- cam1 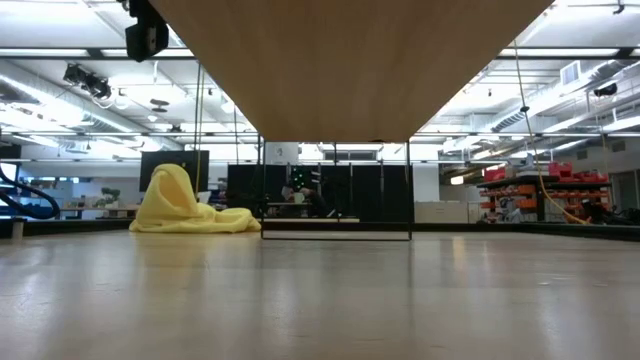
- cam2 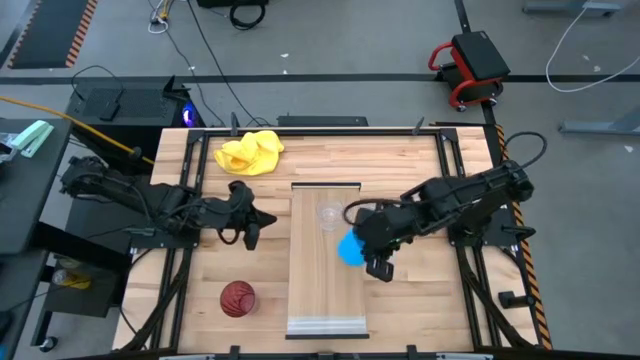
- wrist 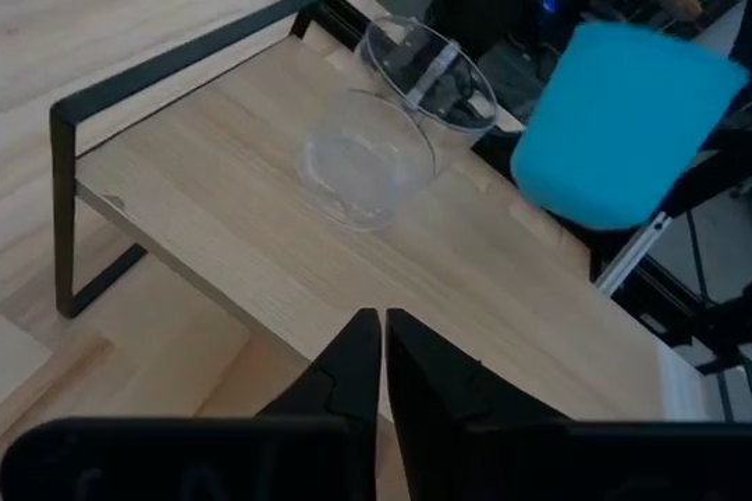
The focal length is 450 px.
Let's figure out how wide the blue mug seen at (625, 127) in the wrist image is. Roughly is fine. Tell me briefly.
Around 8 cm, I'd say.
